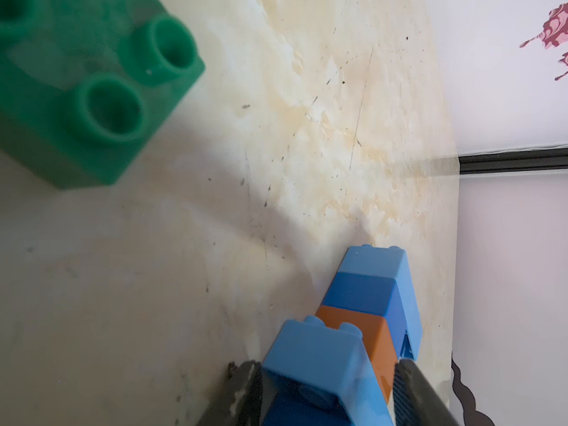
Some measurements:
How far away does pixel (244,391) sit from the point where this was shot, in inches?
3.2 inches.
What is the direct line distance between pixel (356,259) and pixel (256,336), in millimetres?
68 millimetres.
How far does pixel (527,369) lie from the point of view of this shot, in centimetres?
45.8 centimetres.
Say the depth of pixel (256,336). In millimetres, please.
103 millimetres.
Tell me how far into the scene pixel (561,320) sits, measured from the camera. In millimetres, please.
447 millimetres.
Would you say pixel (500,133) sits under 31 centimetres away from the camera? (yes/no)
No.
